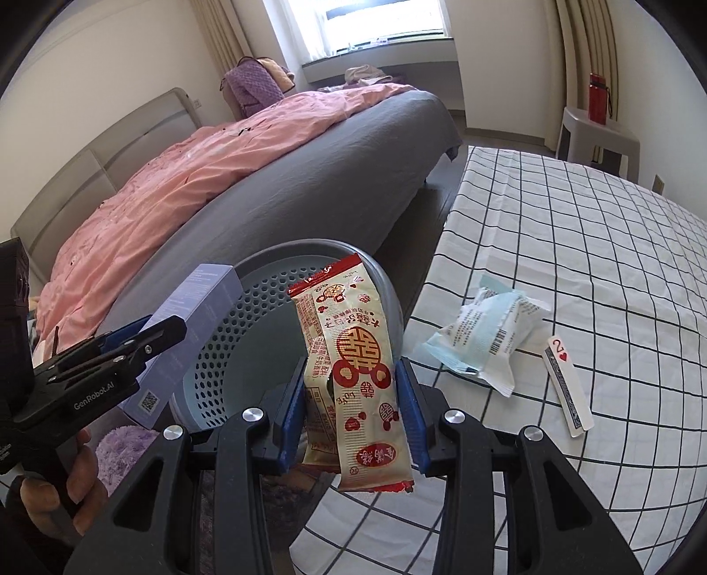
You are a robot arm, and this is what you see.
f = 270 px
Prompt: Let me check the distance from the checked table at 575,248 to the red-and-cream snack wrapper at 354,367.
Response: Just about 30.7 centimeters.

Prompt: Let me know the depth of the red-and-cream snack wrapper at 354,367.
Response: Roughly 10.5 centimeters from the viewpoint.

Prompt: Which is farther from the spot the photo was taken from, the spot at 180,207 or the checked table at 575,248?
Response: That's the spot at 180,207.

Prompt: The spot at 431,299 or the spot at 235,399: which one is nearer the camera?
Response: the spot at 431,299

Prompt: What distance separates the spot at 217,160 from the camera?
Response: Depth: 52.3 centimeters.

Prompt: How much farther into the scene does the spot at 585,258 lie than the spot at 300,315?
Response: Roughly 8.0 centimeters.

Prompt: Quick one: depth of the spot at 349,278?
Response: About 15.1 centimeters.

